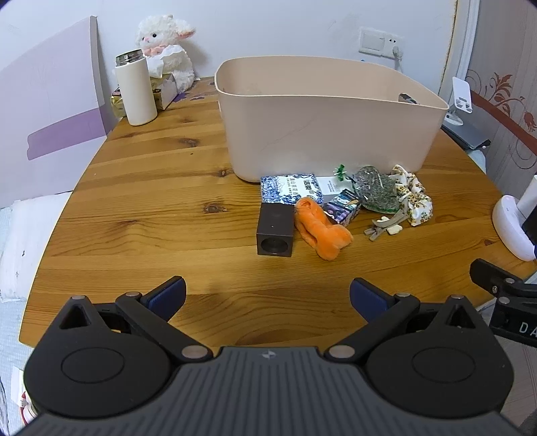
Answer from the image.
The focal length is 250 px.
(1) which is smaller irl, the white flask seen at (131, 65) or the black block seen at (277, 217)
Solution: The black block.
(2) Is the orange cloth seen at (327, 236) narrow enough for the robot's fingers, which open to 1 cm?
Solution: No.
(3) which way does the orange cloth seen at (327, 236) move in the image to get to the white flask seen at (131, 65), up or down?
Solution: Up.
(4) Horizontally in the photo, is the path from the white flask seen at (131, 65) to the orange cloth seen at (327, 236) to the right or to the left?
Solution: Right.
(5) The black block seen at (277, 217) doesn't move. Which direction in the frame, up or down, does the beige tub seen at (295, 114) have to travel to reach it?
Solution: Down.
